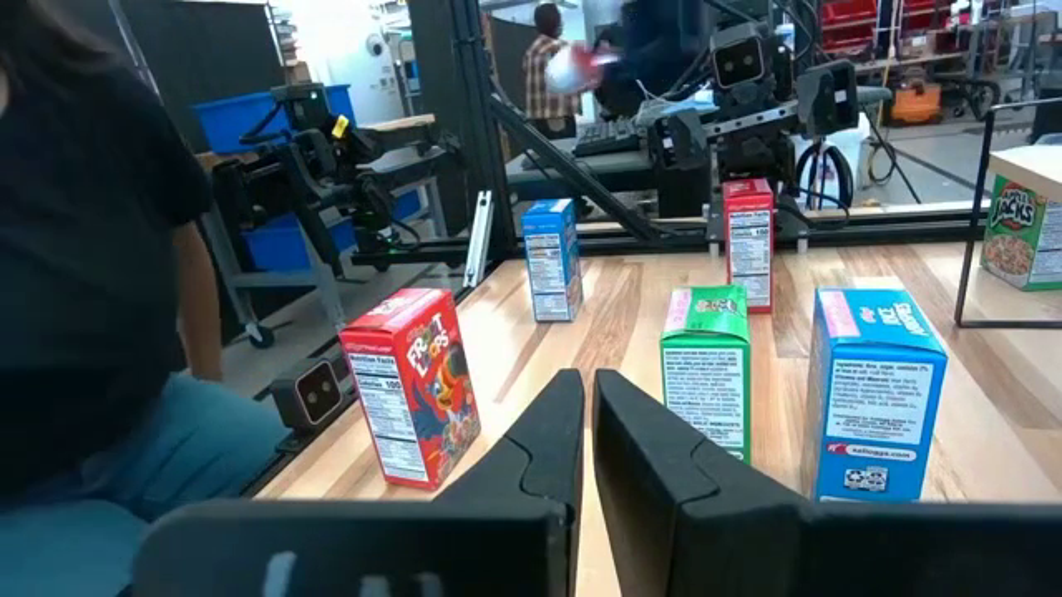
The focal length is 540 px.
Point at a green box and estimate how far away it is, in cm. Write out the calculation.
Position in the image: (706, 355)
Edges: (663, 375), (749, 373)
Size in the image = √((749 - 663)² + (375 - 373)²) = 86 px
Real size ≈ 4.0 cm
Depth = focal length × real size / size in the image = 540 × 4.0 / 86 = 25.1 cm
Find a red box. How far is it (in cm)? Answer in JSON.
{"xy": [404, 349], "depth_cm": 32.9}
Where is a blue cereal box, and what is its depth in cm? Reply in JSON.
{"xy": [880, 357], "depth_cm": 22.5}
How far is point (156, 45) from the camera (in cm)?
216.9
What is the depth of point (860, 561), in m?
0.04
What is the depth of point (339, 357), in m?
0.47
